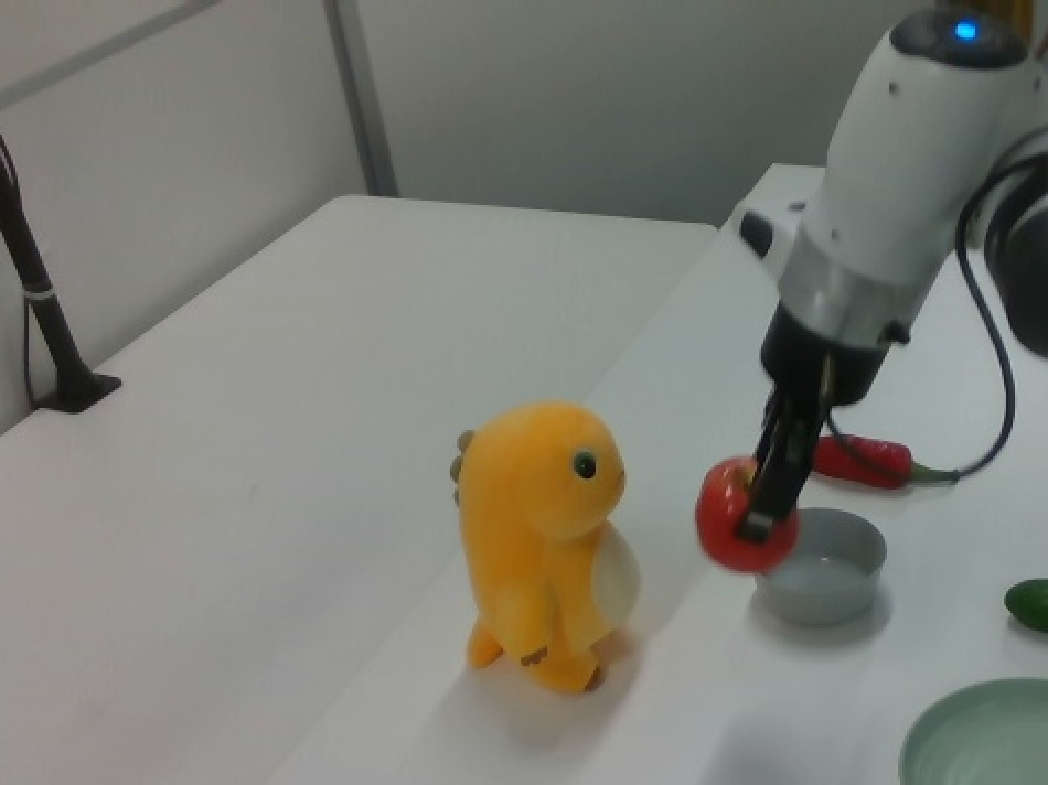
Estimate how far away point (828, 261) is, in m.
0.756
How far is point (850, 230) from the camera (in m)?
0.742
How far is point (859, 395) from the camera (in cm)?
82.9
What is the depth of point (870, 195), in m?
0.722
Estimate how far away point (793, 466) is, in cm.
81.8
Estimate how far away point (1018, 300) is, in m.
0.704
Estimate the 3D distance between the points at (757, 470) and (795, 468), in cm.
5.0
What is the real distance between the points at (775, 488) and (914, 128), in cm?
23.7
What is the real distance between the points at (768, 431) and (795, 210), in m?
0.139
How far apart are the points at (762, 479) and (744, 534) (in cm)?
7.0
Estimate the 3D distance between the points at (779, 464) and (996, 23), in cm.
27.4
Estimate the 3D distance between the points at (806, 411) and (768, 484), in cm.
5.0
